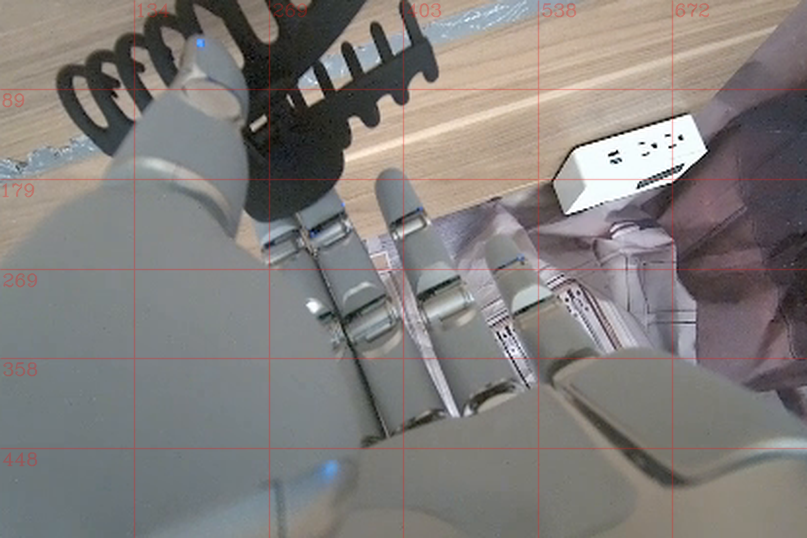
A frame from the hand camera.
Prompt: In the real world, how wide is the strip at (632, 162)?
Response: 6.8 cm

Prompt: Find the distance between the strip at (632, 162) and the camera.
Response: 47.2 cm

